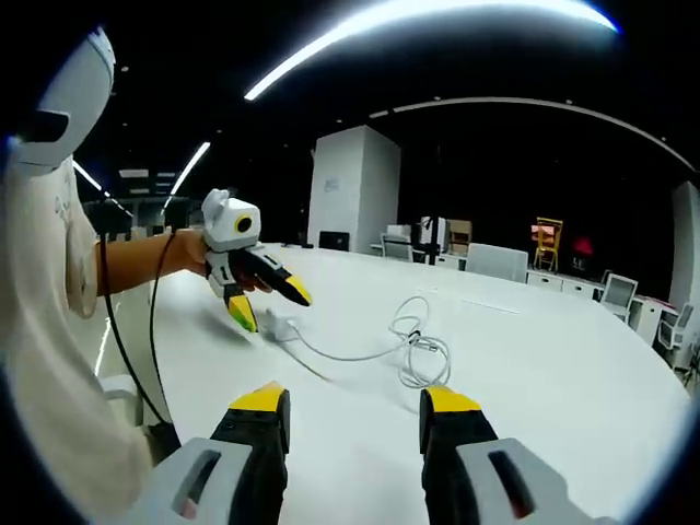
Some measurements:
<question>what is distance of the adapter at pixel (281, 325) to the camera
(in cm)</question>
<answer>26.6</answer>
<question>Could you work out the distance between the adapter at pixel (281, 325) and the surface at (443, 278) (cm)?</question>
<answer>71.3</answer>
<question>Is the surface at (318, 256) less than 290 centimeters from the camera?</question>
<answer>Yep</answer>
<question>Quick one: depth of the surface at (213, 258) (cm)?</question>
<answer>27.8</answer>
<question>How far does the surface at (443, 278) lie from the point of view of this shot (cm)?</question>
<answer>83.2</answer>
<question>If you measured straight from the surface at (213, 258) to the surface at (315, 172) with a ruler, what would you get (cm)?</question>
<answer>336.3</answer>
<question>Looking at this photo, is the surface at (374, 287) farther from the camera than the surface at (315, 172)?</question>
<answer>Nope</answer>
